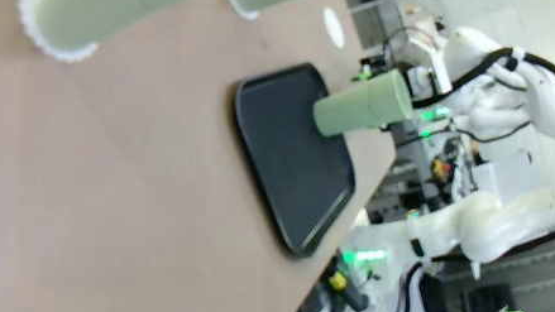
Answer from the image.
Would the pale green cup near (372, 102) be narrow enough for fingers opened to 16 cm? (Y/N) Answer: Y
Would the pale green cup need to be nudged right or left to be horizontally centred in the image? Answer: Left
